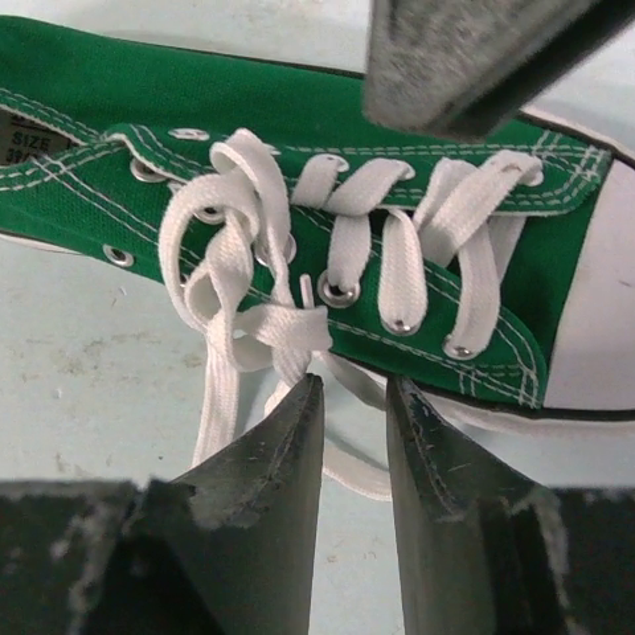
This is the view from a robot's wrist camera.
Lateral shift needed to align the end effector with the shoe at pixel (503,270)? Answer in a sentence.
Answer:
The horizontal offset in the image from the tool tip to the shoe at pixel (503,270) is 3.9 cm to the right.
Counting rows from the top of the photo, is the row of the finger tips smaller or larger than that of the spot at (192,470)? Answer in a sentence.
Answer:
The row number is smaller for the finger tips.
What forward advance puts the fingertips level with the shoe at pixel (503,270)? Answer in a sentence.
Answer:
To be level with the shoe at pixel (503,270), the gripper must still advance 2.0 cm.
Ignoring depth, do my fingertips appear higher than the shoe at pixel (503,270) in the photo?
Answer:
No.
